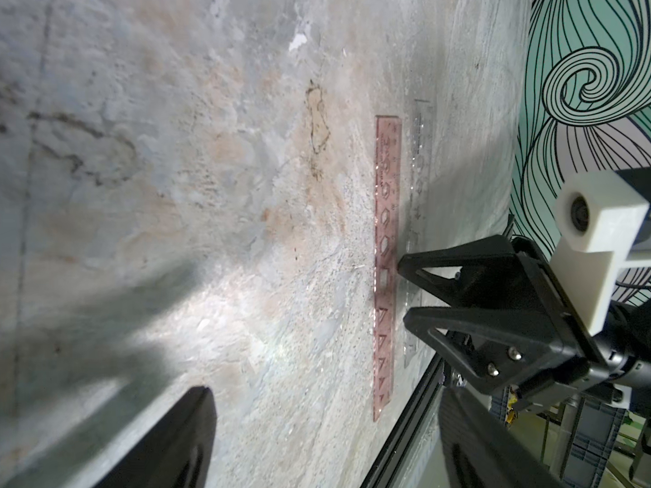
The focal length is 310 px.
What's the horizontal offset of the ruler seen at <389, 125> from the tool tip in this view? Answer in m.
Estimate: 0.039m to the right.
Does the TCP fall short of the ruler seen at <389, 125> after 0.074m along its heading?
Yes.
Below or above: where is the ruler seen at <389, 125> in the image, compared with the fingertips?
In the image, the ruler seen at <389, 125> is above the fingertips.
